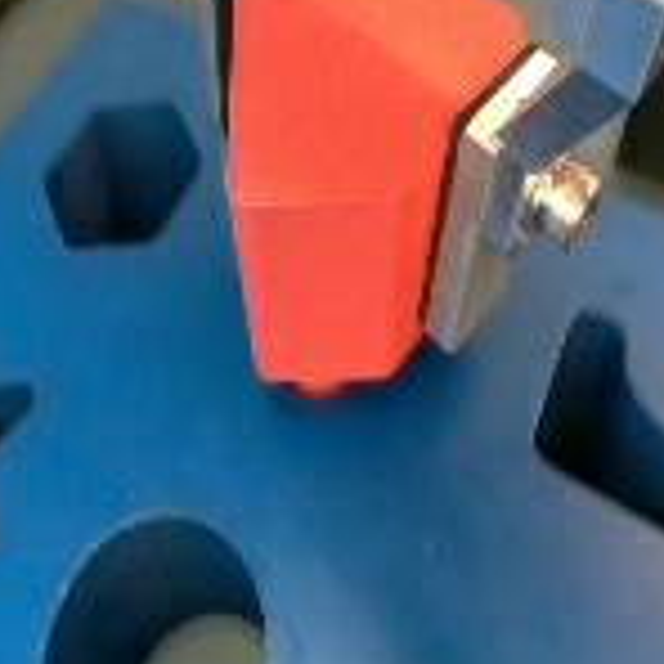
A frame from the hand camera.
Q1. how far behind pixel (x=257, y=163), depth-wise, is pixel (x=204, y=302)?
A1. 0.049 m.

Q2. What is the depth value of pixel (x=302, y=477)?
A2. 0.141 m.

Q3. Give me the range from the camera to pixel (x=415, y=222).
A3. 0.113 m.

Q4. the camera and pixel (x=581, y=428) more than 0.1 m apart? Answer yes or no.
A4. Yes.

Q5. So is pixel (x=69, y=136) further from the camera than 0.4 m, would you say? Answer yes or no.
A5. No.

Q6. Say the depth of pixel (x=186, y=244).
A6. 0.169 m.

